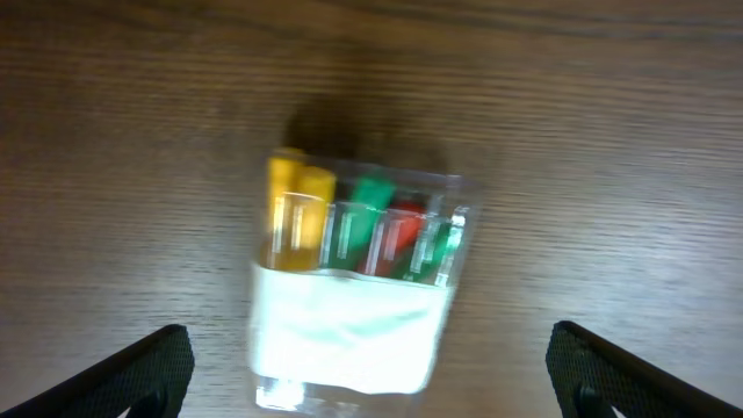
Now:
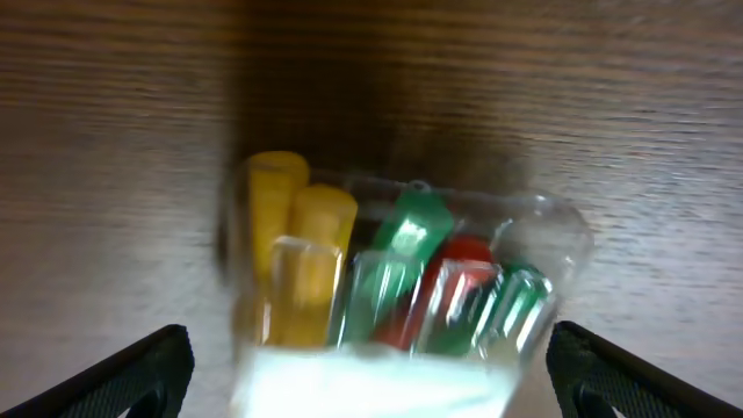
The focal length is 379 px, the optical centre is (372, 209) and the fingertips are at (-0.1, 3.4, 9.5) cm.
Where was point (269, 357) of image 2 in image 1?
[276, 277]
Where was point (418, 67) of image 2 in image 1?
[372, 97]
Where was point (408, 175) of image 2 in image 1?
[368, 161]
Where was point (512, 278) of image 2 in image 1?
[434, 222]
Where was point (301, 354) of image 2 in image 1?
[297, 275]
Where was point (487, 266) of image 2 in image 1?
[418, 214]
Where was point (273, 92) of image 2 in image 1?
[286, 112]
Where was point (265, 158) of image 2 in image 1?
[278, 149]
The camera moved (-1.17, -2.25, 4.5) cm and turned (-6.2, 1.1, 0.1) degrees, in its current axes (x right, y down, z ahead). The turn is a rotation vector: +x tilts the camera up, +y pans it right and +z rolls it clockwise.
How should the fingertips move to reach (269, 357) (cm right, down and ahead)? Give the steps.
In image 1: (276, 277)
Lens distortion: small
Without the rotation = (276, 277) rotated by (6.2, -1.1, -0.1) degrees = (270, 236)
Disparity in y = 236 - 357 = -121 px
Pixels from centre = 236 - 209 = 27 px
Depth = (focal length × move down - pixels from centre × move ahead) / disparity = (379 × (-2.25) - 27 × 4.5) / (-121) = (-852.75 - 121.5) / (-121) = -974.25 / (-121) = 8.1 cm
Right of the camera = (x - centre x) × depth / focal length = (269 - 372) × 8.1 / 379 = -2.2 cm
Down from the camera = (y - centre y) × depth / focal length = (357 - 209) × 8.1 / 379 = 3.2 cm
Offset = (right, down, depth) - fingertips = (-2.2, 3.2, 8.1) - (-0.1, 3.4, 9.5) = (-2.1, -0.2, -1.4) cm
Between the fingers? maybe
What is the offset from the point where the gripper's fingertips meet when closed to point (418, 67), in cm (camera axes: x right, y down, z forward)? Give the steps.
In image 1: (372, 97)
Lens distortion: small
Without the rotation = (372, 97) rotated by (6.2, -1.1, -0.1) degrees = (364, 51)
Disparity in x = 364 - 418 = -54 px
Pixels from centre = 364 - 372 = -8 px
Depth = (focal length × move right - pixels from centre × move ahead) / disparity = (379 × (-1.17) - (-8) × 4.5) / (-54) = (-443.43 - (-36)) / (-54) = -407.43 / (-54) = 7.5 cm
Right of the camera = (x - centre x) × depth / focal length = (418 - 372) × 7.5 / 379 = 0.9 cm
Down from the camera = (y - centre y) × depth / focal length = (67 - 209) × 7.5 / 379 = -2.8 cm
Offset = (right, down, depth) - fingertips = (0.9, -2.8, 7.5) - (-0.1, 3.4, 9.5) = (1.0, -6.2, -2.0) cm
Between the fingers? no
